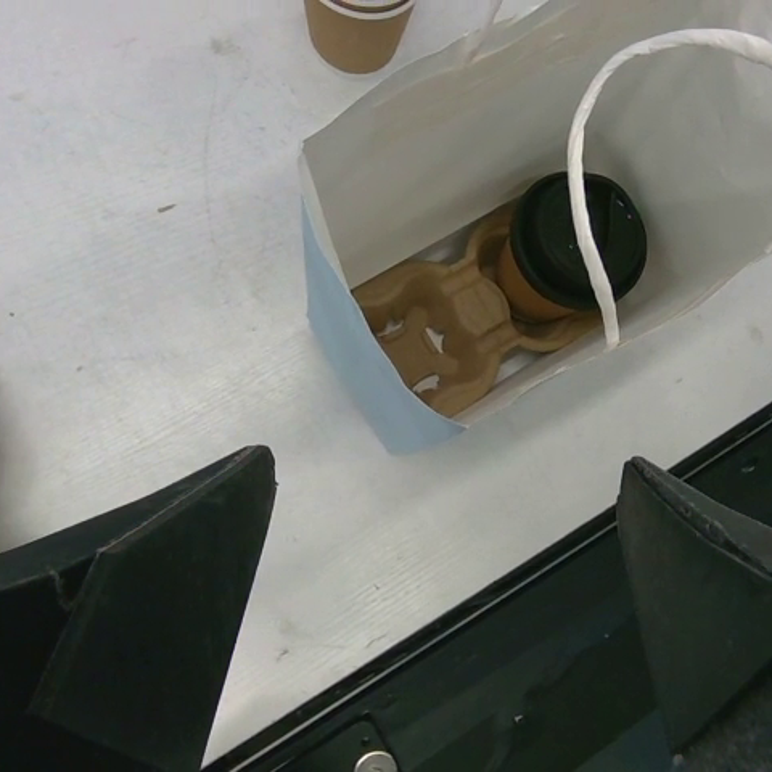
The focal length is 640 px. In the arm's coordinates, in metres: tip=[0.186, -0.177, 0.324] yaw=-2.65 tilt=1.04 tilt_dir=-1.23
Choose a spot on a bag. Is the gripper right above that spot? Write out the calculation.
Bag: at (737, 145)
Going straight down, the gripper lands at: (351, 476)
Gap right in the image: about 0.166 m
Gap up in the image: about 0.160 m
Image right, in the arm's axes = (cos(yaw), sin(yaw)) = (cos(-2.65), sin(-2.65)) = (-0.882, -0.472)
Image up, in the arm's axes = (-sin(yaw), cos(yaw)) = (0.472, -0.882)
Move = gap right * image right + gap up * image up = 0.166 * (-0.882, -0.472) + 0.160 * (0.472, -0.882) = (-0.071, -0.219) m
New position = tip + move = (0.186, -0.177) + (-0.071, -0.219) = (0.115, -0.396) m
Length of the move = sqrt((-0.071)^2 + (-0.219)^2) = 0.230 m
Lined up (within 0.02 m)? 0.230 >= 0.02, so no
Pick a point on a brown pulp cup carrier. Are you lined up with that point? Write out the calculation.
Brown pulp cup carrier: at (455, 301)
Going straight down, the gripper lands at: (351, 476)
Gap right in the image: about 0.063 m
Gap up in the image: about 0.119 m
Image right, in the arm's axes = (cos(yaw), sin(yaw)) = (cos(-2.65), sin(-2.65)) = (-0.882, -0.472)
Image up, in the arm's axes = (-sin(yaw), cos(yaw)) = (0.472, -0.882)
Move = gap right * image right + gap up * image up = 0.063 * (-0.882, -0.472) + 0.119 * (0.472, -0.882) = (0.001, -0.135) m
New position = tip + move = (0.186, -0.177) + (0.001, -0.135) = (0.187, -0.312) m
Length of the move = sqrt(0.001^2 + (-0.135)^2) = 0.135 m
Lined up (within 0.02 m)? 0.135 >= 0.02, so no
